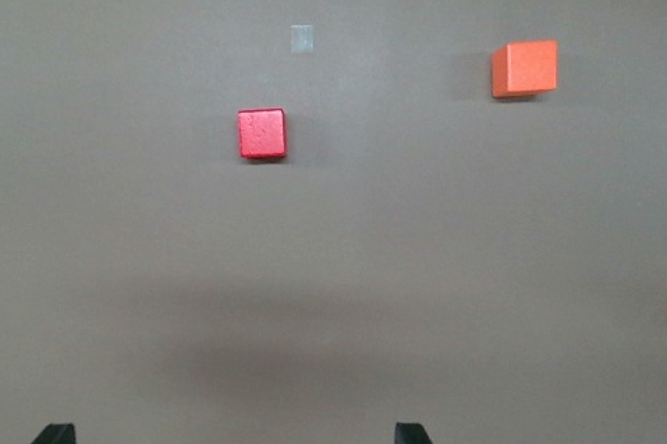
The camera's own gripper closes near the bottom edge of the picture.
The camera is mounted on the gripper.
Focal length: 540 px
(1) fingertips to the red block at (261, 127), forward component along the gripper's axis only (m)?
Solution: 0.418
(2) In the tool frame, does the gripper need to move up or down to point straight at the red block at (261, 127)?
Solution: up
